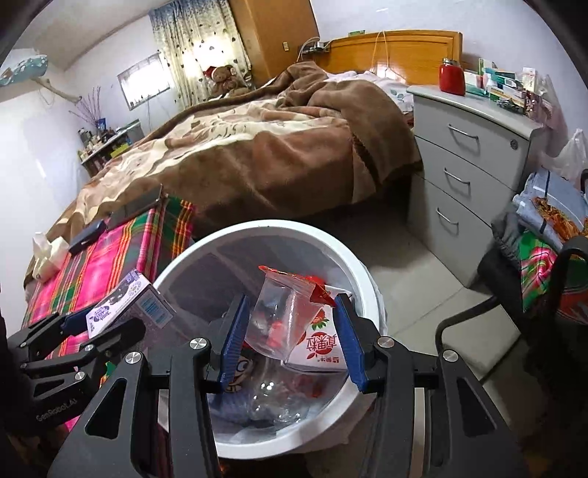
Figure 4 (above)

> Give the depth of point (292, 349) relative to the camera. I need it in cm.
14.3 cm, roughly.
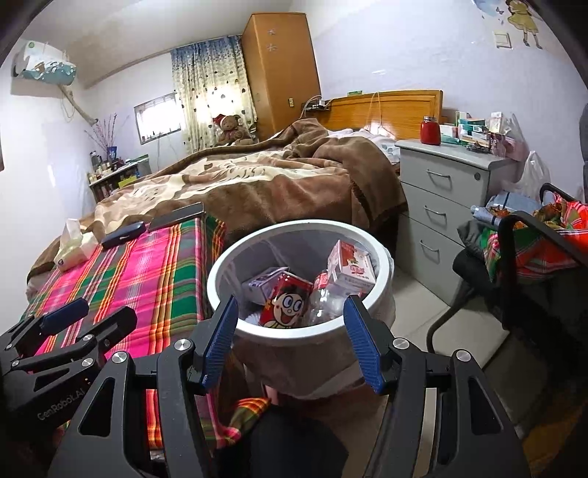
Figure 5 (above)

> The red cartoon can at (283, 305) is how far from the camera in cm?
Looks like 28.7 cm.
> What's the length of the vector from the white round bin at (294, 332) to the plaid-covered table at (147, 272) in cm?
About 29.2 cm, straight-line.
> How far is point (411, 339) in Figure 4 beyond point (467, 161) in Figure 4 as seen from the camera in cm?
It's 12.6 cm farther away.
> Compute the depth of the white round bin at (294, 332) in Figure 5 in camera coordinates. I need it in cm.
Somewhere near 19.7 cm.
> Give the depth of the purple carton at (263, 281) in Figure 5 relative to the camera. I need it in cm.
Looks like 34.3 cm.
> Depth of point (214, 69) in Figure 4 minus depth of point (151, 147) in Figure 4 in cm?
73.5 cm behind.
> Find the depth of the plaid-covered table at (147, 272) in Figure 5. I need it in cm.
It's roughly 33.9 cm from the lens.
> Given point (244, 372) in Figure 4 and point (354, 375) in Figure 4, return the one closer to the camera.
Point (354, 375) in Figure 4 sits closer.
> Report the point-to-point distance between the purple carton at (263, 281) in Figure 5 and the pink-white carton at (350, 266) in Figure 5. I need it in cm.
Close to 14.1 cm.
